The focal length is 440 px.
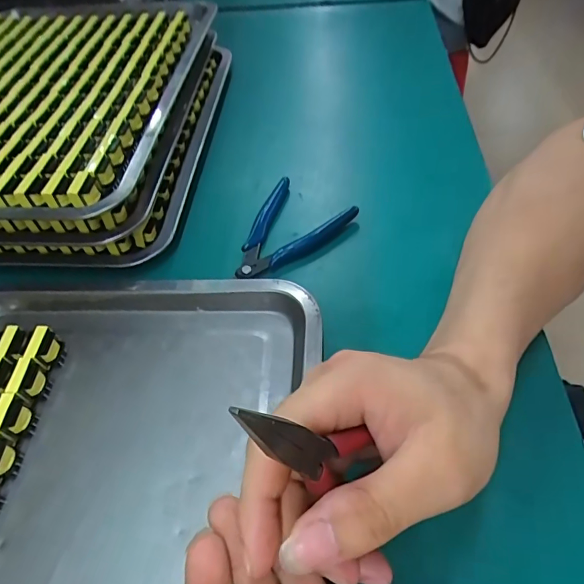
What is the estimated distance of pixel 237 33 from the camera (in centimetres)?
74.8

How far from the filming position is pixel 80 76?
0.43 metres

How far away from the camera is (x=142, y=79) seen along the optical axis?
406mm

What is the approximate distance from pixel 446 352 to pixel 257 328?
13.9 cm

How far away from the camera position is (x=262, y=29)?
71.0cm

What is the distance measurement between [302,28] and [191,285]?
21.32 inches

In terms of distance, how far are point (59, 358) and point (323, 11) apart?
596 millimetres

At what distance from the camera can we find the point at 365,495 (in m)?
0.15

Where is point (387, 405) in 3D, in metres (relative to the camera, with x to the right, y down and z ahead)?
(0.037, 0.044, 0.167)

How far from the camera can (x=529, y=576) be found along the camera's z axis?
0.21 metres

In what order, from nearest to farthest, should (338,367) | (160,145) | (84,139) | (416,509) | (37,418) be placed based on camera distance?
(416,509), (338,367), (37,418), (84,139), (160,145)

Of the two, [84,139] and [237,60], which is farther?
[237,60]

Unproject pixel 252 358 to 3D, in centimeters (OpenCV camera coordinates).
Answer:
(-2.7, 4.5, 29.5)

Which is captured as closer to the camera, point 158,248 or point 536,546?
point 536,546

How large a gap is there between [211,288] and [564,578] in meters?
0.26

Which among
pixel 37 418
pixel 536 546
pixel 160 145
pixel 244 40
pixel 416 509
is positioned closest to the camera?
pixel 416 509

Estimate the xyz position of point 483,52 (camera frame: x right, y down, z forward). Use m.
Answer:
(0.514, -0.642, 1.168)

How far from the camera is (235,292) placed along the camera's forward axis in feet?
1.04

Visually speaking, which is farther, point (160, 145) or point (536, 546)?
point (160, 145)

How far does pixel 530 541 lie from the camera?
0.22m

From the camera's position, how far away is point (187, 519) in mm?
241

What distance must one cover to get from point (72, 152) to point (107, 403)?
19.6 cm

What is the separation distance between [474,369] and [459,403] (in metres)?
0.03
